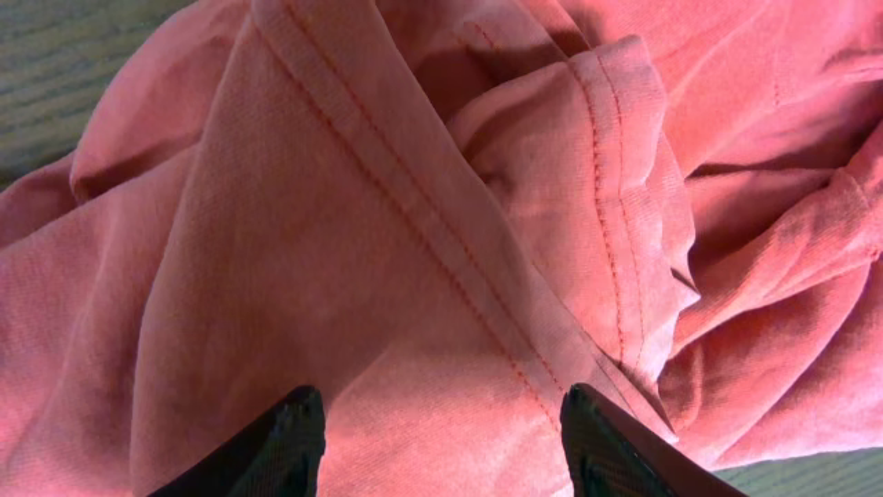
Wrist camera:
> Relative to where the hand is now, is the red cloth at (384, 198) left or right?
left
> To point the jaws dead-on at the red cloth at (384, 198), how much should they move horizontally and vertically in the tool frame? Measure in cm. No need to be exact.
Move 1cm to the left and 4cm up.
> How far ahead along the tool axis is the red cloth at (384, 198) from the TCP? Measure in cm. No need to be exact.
2cm or so.
